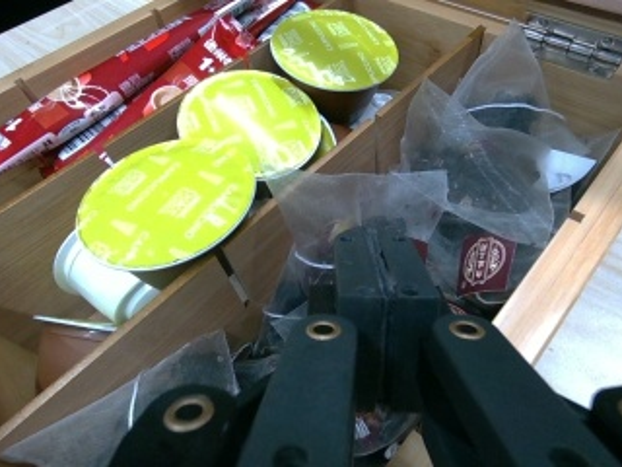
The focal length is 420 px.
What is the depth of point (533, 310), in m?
0.099
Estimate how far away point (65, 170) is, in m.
0.143
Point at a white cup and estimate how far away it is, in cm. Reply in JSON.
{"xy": [115, 292], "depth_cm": 14.4}
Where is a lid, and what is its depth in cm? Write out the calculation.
Position in the image: (164, 205)
Opposite edges: (77, 233), (253, 175)
Apparent span = sqrt((253 - 77)^2 + (233 - 175)^2) = 185 px
Real span: about 5.2 cm
Depth = focal length * real span / apparent span = 420 * 5.2 / 185 = 11.8 cm
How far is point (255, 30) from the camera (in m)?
0.193
